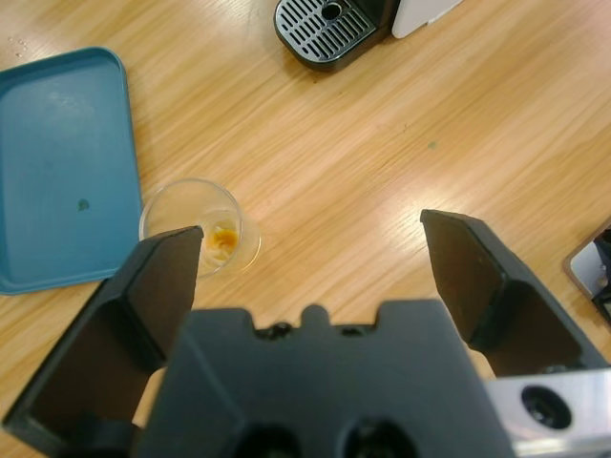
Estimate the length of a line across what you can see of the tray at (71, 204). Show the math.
Actual size ≈ 23.9 cm
Opposite edges: (70, 52), (70, 283)
Size in pixels = 283 − 52 = 231 px
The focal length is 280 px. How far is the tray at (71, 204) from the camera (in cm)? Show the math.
Depth = focal length × actual size / size in pixels = 280 × 23.9 / 231 = 29.0 cm
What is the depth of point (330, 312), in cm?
27.3
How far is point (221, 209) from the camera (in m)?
0.276
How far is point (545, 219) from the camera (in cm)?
27.6
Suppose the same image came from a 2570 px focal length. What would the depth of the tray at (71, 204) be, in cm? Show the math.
Depth = focal length × actual size / size in pixels = 2570 × 23.9 / 231 = 265.9 cm
